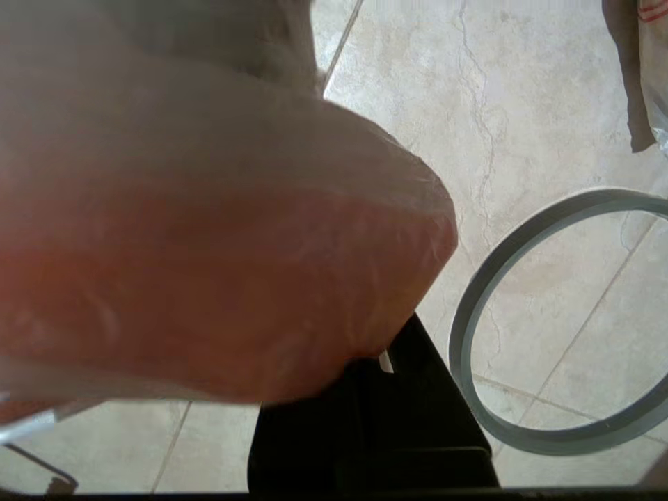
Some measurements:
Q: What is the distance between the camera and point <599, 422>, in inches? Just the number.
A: 18.3
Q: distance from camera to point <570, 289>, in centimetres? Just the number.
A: 40.1
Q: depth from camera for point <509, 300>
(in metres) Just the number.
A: 0.396
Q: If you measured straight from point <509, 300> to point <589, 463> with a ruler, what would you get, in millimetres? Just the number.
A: 235
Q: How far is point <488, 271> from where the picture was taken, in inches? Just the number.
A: 15.0
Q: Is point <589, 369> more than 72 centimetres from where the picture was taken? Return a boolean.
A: false
